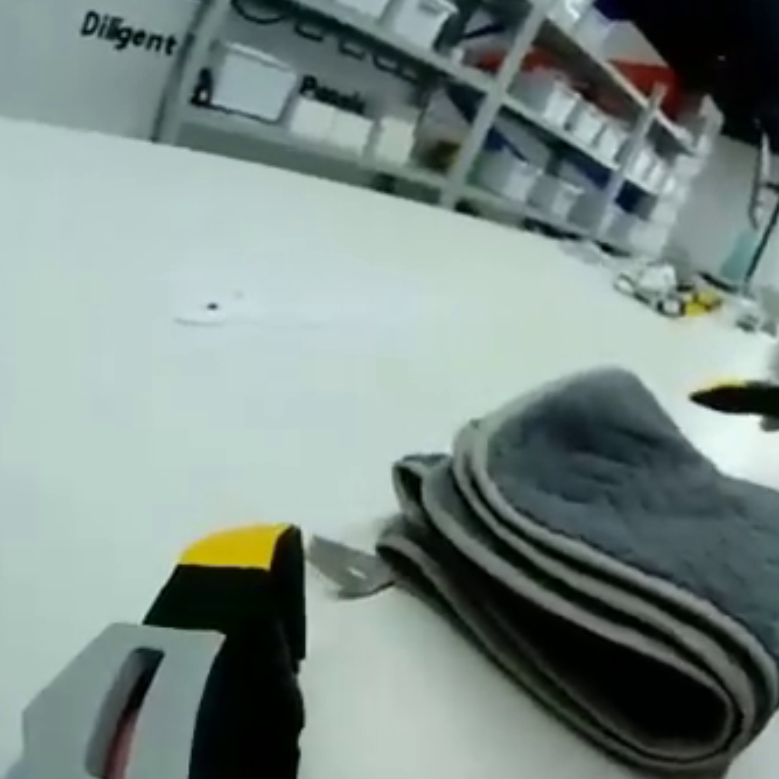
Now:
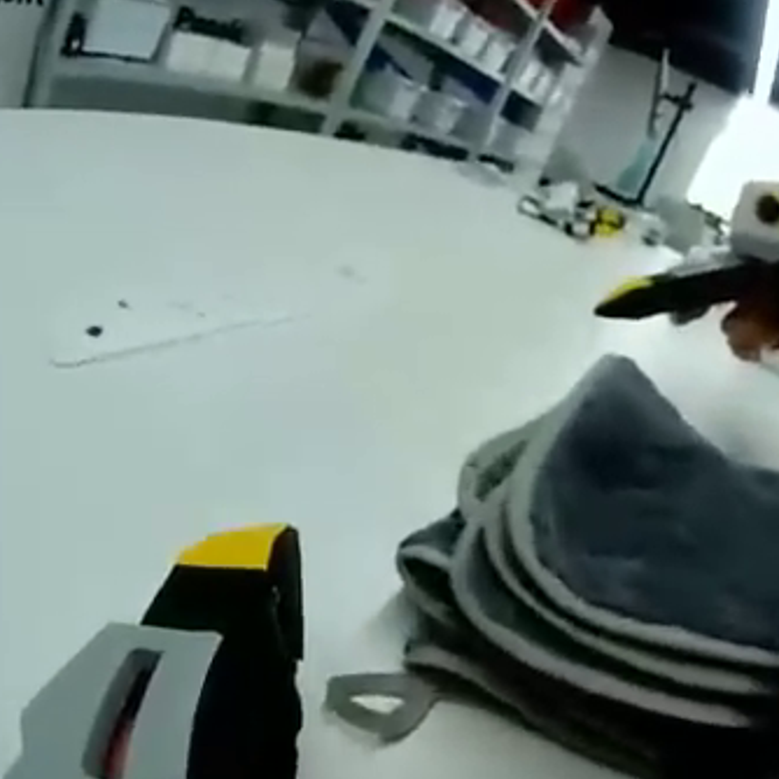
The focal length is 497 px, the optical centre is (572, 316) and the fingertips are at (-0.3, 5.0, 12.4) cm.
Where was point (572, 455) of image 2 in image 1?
[544, 419]
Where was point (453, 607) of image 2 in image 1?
[422, 509]
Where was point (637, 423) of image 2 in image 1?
[612, 409]
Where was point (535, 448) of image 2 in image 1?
[515, 407]
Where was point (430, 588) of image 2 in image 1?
[411, 495]
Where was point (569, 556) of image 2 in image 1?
[517, 483]
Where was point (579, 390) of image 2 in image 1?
[570, 376]
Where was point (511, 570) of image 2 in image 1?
[467, 479]
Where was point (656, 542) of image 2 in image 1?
[603, 497]
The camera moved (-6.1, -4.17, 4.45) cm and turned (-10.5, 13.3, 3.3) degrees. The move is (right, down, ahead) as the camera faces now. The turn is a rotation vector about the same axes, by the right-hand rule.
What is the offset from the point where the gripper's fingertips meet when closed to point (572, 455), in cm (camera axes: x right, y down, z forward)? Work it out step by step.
Same point in image 1: (544, 419)
Lens distortion: small
Without the rotation = (544, 419) rotated by (10.5, -13.3, -3.3) degrees = (430, 333)
Disparity in x = 430 - 572 = -142 px
Pixels from centre = 430 - 572 = -142 px
Depth = (focal length * move right - pixels from centre * move ahead) / disparity = (497 * (-6.1) - (-142) * 4.45) / (-142) = (-3031.7 - (-631.9)) / (-142) = -2399.8 / (-142) = 16.9 cm
Right of the camera ~ 0.0 cm
Down from the camera ~ 4.9 cm
Offset = (right, down, depth) - fingertips = (0.0, 4.9, 16.9) - (-0.3, 5.0, 12.4) = (0.3, -0.1, 4.5) cm
Would closing now pinch that exact spot? no
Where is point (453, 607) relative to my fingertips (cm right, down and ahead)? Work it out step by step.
Same point in image 1: (422, 509)
Lens distortion: too large to triangulate
Estimated depth ~ 13.5 cm
Right of the camera ~ -3.8 cm
Down from the camera ~ 9.3 cm
Offset = (right, down, depth) - fingertips = (-3.8, 9.3, 13.5) - (-0.3, 5.0, 12.4) = (-3.5, 4.3, 1.1) cm
Would closing now pinch that exact spot? no
